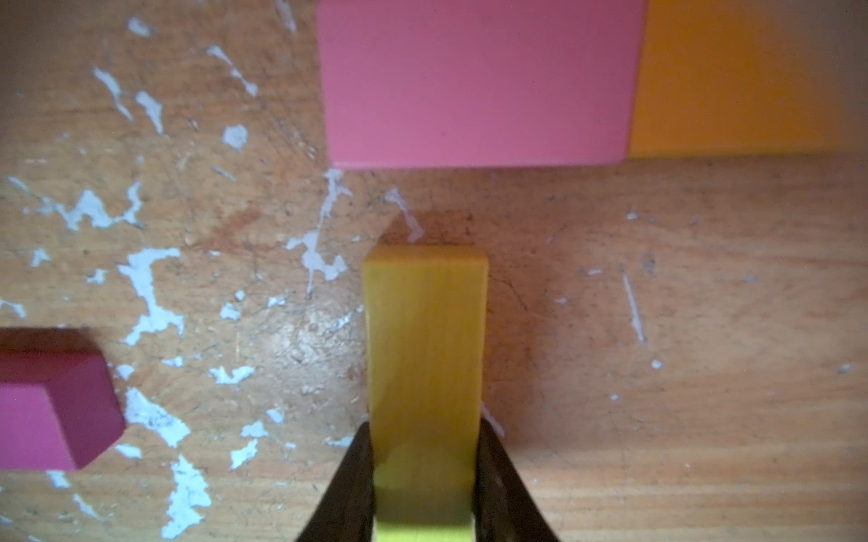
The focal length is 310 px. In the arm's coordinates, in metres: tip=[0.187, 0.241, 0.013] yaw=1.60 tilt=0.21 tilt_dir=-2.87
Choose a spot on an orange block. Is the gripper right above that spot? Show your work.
Orange block: at (732, 74)
Where the gripper would land: (427, 439)
Gap right in the image: about 0.059 m
Gap up in the image: about 0.092 m
Image right, in the arm's axes = (cos(yaw), sin(yaw)) = (cos(1.60), sin(1.60)) = (-0.029, 1.000)
Image up, in the arm's axes = (-sin(yaw), cos(yaw)) = (-1.000, -0.029)
Move = gap right * image right + gap up * image up = 0.059 * (-0.029, 1.000) + 0.092 * (-1.000, -0.029) = (-0.094, 0.056) m
Target = tip + move = (0.187, 0.241) + (-0.094, 0.056) = (0.093, 0.297) m
Length of the move = sqrt((-0.094)^2 + 0.056^2) = 0.109 m
Lined up (within 0.02 m)? 0.109 >= 0.02, so no
